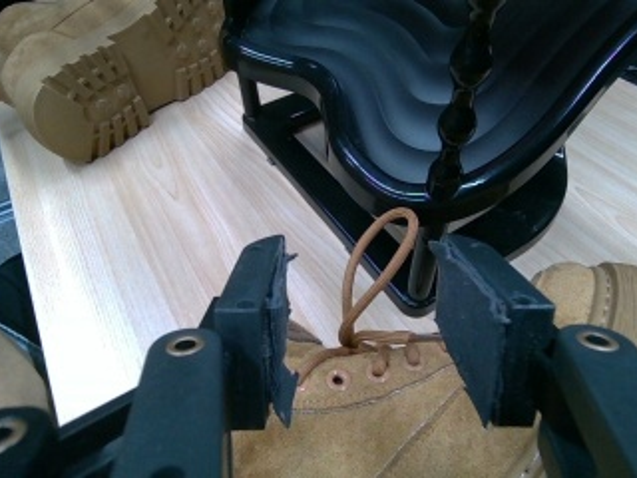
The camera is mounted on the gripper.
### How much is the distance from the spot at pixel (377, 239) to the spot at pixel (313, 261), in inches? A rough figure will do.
A straight line from the spot at pixel (377, 239) to the spot at pixel (313, 261) would be 2 in long.

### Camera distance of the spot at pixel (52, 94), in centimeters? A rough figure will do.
The spot at pixel (52, 94) is at a depth of 36 cm.

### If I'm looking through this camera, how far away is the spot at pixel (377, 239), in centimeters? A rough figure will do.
In this image, the depth of the spot at pixel (377, 239) is roughly 32 cm.

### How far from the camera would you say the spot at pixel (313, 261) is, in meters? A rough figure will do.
In camera coordinates, the spot at pixel (313, 261) has a depth of 0.32 m.

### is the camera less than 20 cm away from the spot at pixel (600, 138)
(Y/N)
N

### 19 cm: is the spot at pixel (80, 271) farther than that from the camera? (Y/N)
Y

